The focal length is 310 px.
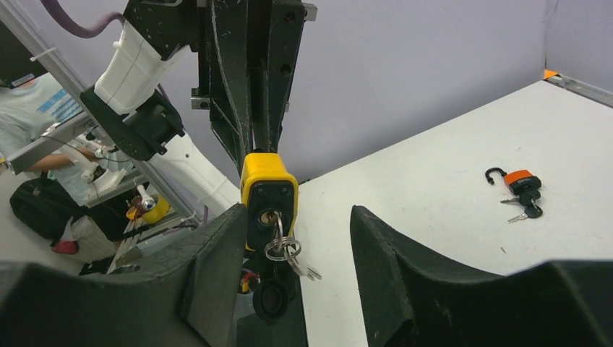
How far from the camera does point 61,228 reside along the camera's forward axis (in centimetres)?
219.1

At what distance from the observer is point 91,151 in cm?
127.9

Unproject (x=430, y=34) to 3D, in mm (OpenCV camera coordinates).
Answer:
(293, -322, 724)

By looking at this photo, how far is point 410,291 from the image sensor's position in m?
0.069

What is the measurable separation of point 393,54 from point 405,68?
0.048m

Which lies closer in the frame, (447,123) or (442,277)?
(442,277)

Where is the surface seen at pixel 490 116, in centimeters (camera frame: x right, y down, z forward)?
(44.9, -13.6, 75.0)

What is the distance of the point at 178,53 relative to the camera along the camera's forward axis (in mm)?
337

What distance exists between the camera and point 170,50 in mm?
330

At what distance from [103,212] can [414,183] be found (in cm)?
172.5

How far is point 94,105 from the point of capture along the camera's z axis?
434 millimetres

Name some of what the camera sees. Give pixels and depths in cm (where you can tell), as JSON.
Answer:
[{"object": "key ring", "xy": [280, 248]}, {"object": "padlock", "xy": [269, 196], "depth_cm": 16.3}]

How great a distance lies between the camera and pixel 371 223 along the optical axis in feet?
0.375

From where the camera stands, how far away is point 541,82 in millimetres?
775

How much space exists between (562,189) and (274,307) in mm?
584

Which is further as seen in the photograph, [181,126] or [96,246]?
[96,246]

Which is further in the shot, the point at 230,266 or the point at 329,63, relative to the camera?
the point at 329,63

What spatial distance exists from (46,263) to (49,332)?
287.9 centimetres
